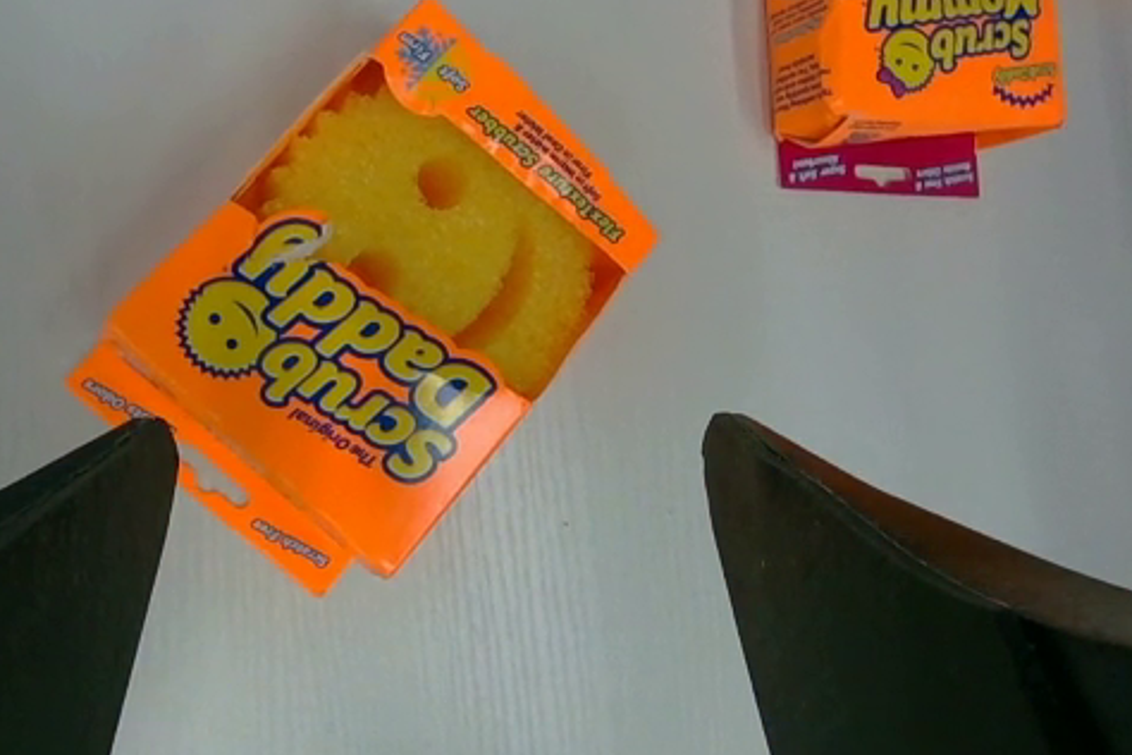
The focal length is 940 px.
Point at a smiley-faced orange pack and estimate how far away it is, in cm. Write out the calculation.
Location: (361, 321)
Edges: (203, 501), (543, 107)
Span in the image = sqrt((543 - 203)**2 + (501 - 107)**2) = 520 px
Physical span ~ 15.6 cm
Depth = focal length * physical span / span in the image = 940 * 15.6 / 520 = 28.2 cm
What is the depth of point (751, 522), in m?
0.127
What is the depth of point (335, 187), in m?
0.261
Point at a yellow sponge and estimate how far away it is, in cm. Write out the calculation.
Location: (431, 218)
Edges: (307, 135), (580, 324)
Span in the image = sqrt((580 - 307)**2 + (324 - 135)**2) = 332 px
Physical span ~ 9.7 cm
Depth = focal length * physical span / span in the image = 940 * 9.7 / 332 = 27.5 cm
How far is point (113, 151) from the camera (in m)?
0.280
